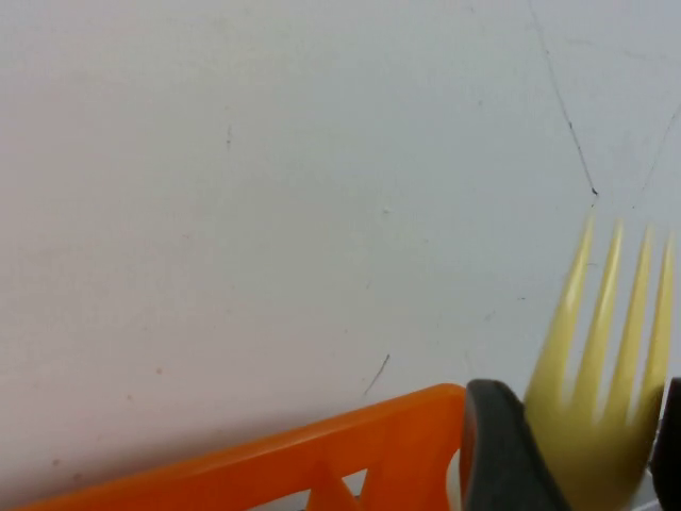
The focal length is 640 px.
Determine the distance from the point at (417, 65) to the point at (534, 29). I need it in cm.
6.2cm
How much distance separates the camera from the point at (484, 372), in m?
0.358m
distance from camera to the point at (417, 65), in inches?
11.0in
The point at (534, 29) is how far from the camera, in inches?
11.7in
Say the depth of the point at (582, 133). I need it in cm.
33.8cm
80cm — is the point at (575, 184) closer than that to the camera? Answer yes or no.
Yes
